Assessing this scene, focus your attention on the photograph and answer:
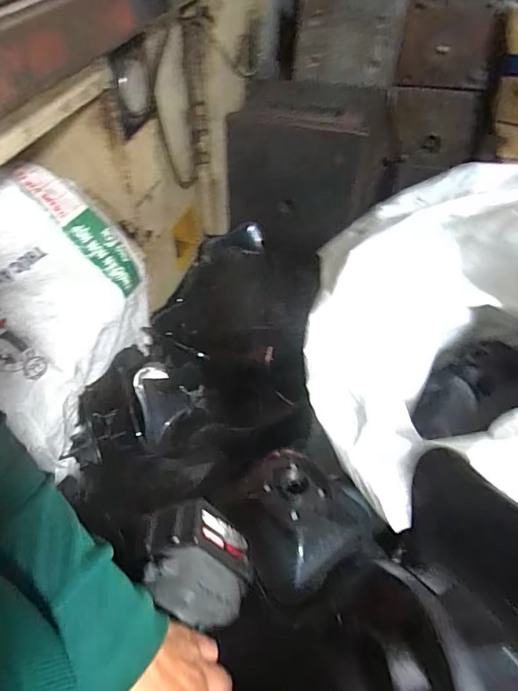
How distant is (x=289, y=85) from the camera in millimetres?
1296

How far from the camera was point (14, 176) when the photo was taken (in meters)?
0.874

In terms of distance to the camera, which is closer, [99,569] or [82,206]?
[99,569]

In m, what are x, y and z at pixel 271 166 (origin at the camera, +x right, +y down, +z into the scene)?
(0.032, -0.508, 1.289)

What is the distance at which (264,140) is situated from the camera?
124.1 cm

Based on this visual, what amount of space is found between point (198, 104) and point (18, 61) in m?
0.672

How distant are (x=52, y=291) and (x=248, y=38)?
2.716 ft

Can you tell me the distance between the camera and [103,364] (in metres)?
0.968

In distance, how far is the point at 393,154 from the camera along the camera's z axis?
1.486 metres

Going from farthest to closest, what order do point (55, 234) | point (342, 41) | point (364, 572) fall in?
point (342, 41) > point (55, 234) > point (364, 572)

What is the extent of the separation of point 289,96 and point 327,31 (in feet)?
0.589

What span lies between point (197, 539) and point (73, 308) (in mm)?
601

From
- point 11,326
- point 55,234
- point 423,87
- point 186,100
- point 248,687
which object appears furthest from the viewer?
point 423,87

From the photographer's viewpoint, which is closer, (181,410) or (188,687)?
(188,687)

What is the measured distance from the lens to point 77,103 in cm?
71.2

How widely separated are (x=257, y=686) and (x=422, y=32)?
1510 mm

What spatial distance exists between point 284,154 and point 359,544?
1.016 metres

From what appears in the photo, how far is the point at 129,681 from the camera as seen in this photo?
0.305m

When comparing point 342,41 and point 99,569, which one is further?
point 342,41

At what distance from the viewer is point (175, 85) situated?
994 mm

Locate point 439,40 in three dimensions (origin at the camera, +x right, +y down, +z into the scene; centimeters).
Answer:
(49.0, -84.0, 127.7)

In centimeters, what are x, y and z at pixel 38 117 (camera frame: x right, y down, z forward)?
(-32.9, -34.1, 64.8)

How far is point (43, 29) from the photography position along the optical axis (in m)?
0.513
